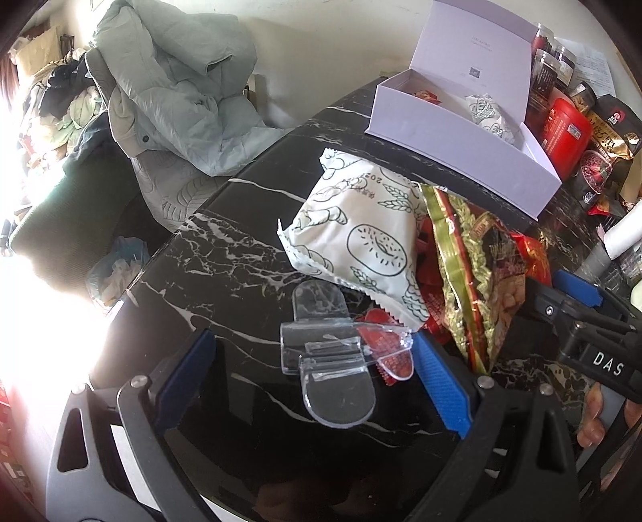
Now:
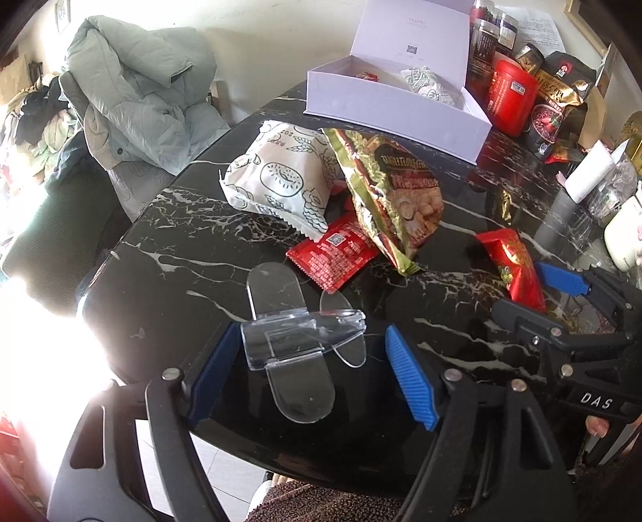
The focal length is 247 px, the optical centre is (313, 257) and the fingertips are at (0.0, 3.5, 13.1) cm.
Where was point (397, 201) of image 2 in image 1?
[492, 304]
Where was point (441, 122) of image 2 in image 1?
[514, 171]
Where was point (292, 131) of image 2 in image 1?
[380, 176]
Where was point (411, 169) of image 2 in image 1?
[509, 258]
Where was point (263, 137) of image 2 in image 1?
[334, 175]
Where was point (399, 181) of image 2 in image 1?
[497, 276]
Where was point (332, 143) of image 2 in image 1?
[430, 207]
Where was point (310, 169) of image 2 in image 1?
[410, 237]
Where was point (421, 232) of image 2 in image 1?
[503, 335]
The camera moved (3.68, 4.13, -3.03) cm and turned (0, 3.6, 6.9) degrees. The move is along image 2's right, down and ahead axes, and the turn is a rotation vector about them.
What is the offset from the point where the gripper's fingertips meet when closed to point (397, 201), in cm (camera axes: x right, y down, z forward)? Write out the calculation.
In image 1: (492, 304)
Lens distortion: too large to triangulate
Estimated depth ≈ 12.5 cm
Right of the camera ≈ 4.5 cm
Down from the camera ≈ -3.0 cm
Offset = (right, down, depth) - fingertips = (4.5, -3.0, 12.5) - (0.0, 3.5, 13.1) = (4.5, -6.5, -0.6) cm
Between the fingers? no
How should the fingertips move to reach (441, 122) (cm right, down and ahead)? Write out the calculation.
In image 1: (514, 171)
Lens distortion: too large to triangulate
Estimated depth ≈ 21.9 cm
Right of the camera ≈ 14.3 cm
Down from the camera ≈ -15.0 cm
Offset = (right, down, depth) - fingertips = (14.3, -15.0, 21.9) - (0.0, 3.5, 13.1) = (14.3, -18.5, 8.8) cm
Between the fingers? no
